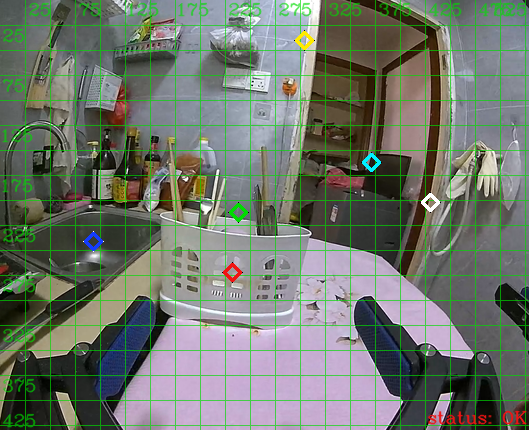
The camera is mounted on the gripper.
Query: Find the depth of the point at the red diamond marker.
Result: approximately 26 centimetres
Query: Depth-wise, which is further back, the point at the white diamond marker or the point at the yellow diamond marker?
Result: the point at the white diamond marker
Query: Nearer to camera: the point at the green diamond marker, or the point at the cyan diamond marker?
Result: the point at the green diamond marker
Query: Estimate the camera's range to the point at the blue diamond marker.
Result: approximately 60 centimetres
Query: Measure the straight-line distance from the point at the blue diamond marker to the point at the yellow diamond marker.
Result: approximately 107 centimetres
